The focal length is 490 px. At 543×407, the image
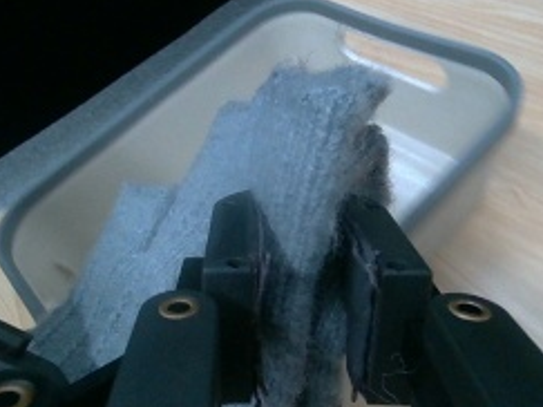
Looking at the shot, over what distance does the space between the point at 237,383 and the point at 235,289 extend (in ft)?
0.053

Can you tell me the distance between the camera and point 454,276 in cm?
29.1

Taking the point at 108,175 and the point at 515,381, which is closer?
the point at 515,381

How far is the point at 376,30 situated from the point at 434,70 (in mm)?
45

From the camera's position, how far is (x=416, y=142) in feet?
1.144

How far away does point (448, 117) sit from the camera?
0.313 metres

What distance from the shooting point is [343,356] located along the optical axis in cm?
9.1

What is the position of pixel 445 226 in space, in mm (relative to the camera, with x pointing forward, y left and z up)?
(275, -96, -13)

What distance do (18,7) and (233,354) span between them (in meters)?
1.536

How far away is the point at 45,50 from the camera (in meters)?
1.429

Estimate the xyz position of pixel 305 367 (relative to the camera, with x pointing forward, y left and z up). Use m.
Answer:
(0.089, -0.006, -0.030)

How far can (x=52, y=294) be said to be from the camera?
0.275 metres

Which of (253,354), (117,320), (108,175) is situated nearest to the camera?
(253,354)

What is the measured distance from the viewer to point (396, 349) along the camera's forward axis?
0.077 m

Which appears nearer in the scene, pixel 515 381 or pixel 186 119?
pixel 515 381

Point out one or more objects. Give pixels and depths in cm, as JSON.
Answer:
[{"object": "tray", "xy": [490, 68], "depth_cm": 26.7}]

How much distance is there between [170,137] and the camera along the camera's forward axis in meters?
0.342
